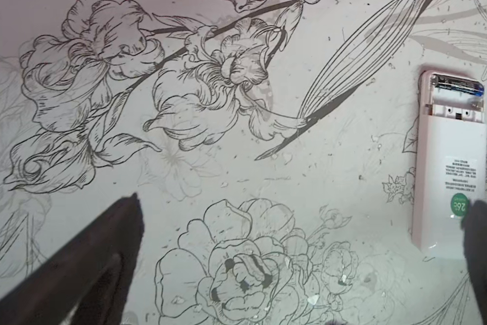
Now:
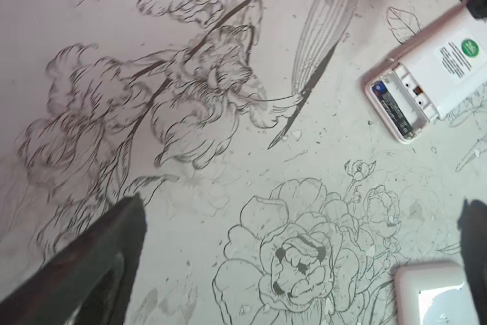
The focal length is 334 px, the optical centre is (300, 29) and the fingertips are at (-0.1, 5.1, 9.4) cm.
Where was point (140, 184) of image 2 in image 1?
[123, 141]
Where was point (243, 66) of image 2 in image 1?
[261, 68]
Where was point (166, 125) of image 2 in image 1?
[167, 94]
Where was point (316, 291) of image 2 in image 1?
[249, 313]
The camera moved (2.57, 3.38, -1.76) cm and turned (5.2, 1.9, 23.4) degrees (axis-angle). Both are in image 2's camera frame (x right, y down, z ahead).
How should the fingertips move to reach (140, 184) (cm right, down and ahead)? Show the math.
Same point in image 1: (123, 141)
Lens distortion: small
With the camera's turn undone = (123, 141) rotated by (-5.2, -1.9, -23.4) degrees = (170, 246)
Shift in y = 246 − 184 = 62 px
Pixels from centre = 246 − 29 = 217 px
Depth = (focal length × move down − pixels from centre × move ahead) / shift = (334 × 3.38 − 217 × (-1.76)) / 62 = (1128.92 − (-381.92)) / 62 = 1510.84 / 62 = 24.4 cm
Right of the camera ≈ -11.6 cm
Down from the camera ≈ 10.6 cm
From the fingertips = (right, down, depth) − fingertips = (-11.6, 10.6, 24.4) − (-0.1, 5.1, 9.4) = (-11.5, 5.5, 15.0) cm
Between the fingers? no
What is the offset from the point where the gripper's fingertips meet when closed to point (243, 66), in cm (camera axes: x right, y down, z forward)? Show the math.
Same point in image 1: (261, 68)
Lens distortion: small
With the camera's turn undone = (261, 68) rotated by (-5.2, -1.9, -23.4) degrees = (275, 113)
Shift in y = 113 − 66 = 47 px
Pixels from centre = 113 − 29 = 84 px
Depth = (focal length × move down − pixels from centre × move ahead) / shift = (334 × 3.38 − 84 × (-1.76)) / 47 = (1128.92 − (-147.84)) / 47 = 1276.76 / 47 = 27.2 cm
Right of the camera ≈ -4.6 cm
Down from the camera ≈ 2.8 cm
From the fingertips = (right, down, depth) − fingertips = (-4.6, 2.8, 27.2) − (-0.1, 5.1, 9.4) = (-4.5, -2.3, 17.8) cm
Between the fingers? no
